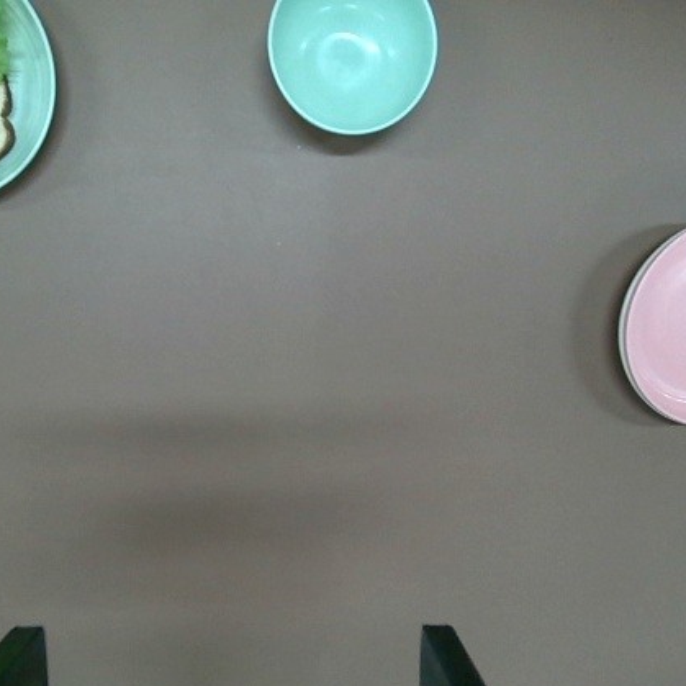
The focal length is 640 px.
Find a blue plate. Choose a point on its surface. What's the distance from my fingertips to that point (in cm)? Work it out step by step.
Where the fingertips would meet: at (235, 639), depth: about 16.4 cm
Blue plate: at (352, 61), depth: about 53.8 cm
Ahead = object depth - fingertip depth = 53.8 - 16.4 = 37.4 cm
Right of the fingertips: about 7.6 cm
Down from the fingertips: about -35.1 cm
Total distance = sqrt(ahead^2 + right^2 + down^2) = sqrt(37.4^2 + 7.6^2 + (-35.1)^2) = 51.9 cm
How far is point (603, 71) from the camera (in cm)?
56.2
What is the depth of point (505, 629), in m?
0.663
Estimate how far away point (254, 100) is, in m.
0.549
